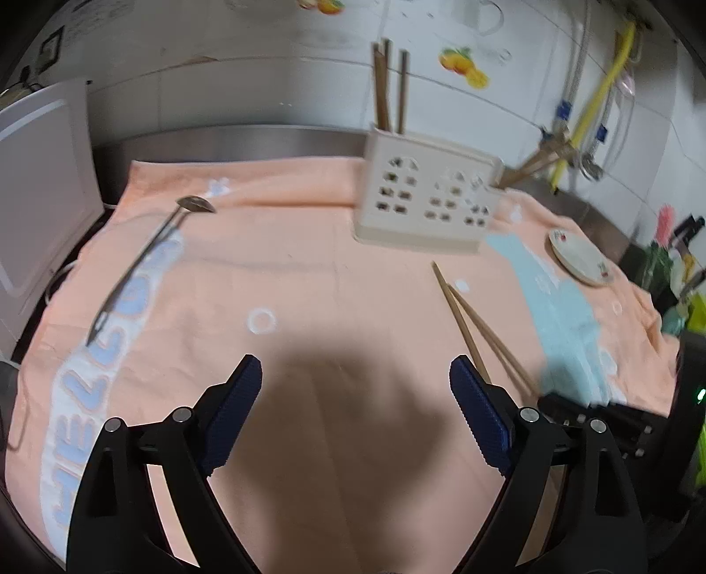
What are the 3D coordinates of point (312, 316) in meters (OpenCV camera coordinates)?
(-0.039, 0.028, 0.242)

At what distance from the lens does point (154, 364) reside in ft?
0.557

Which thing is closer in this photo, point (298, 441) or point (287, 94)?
point (298, 441)

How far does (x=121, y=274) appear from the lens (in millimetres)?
211

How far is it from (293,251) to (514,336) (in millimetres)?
272

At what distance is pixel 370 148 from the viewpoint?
279 millimetres

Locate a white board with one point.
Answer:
[40, 177]

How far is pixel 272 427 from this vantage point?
0.534ft

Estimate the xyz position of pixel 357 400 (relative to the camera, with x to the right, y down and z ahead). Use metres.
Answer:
(0.001, 0.086, 0.191)

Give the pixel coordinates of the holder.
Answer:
(424, 203)

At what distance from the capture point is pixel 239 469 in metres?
0.135

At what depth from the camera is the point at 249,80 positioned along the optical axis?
28.8cm

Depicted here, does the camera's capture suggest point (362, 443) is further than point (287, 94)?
No

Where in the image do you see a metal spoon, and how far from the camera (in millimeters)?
(196,204), 299 millimeters

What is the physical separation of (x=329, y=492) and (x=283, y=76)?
469 mm

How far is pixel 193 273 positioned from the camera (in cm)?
23.6

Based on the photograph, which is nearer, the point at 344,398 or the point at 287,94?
the point at 344,398

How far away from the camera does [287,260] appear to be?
0.290 m

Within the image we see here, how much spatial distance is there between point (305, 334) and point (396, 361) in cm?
8.1

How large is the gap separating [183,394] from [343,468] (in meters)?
0.127
